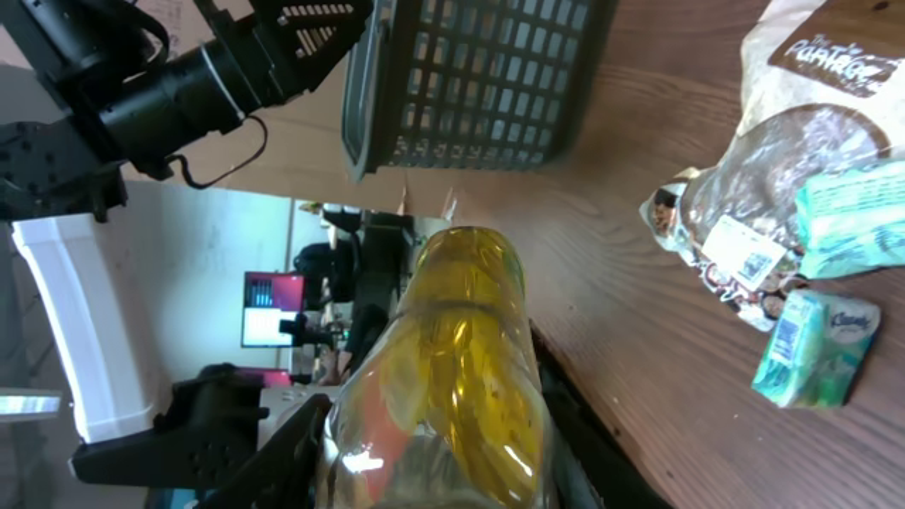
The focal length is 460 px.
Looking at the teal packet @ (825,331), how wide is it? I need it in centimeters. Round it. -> 5 cm
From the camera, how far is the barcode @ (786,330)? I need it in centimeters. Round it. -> 29 cm
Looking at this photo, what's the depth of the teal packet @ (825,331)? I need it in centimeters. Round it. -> 27 cm
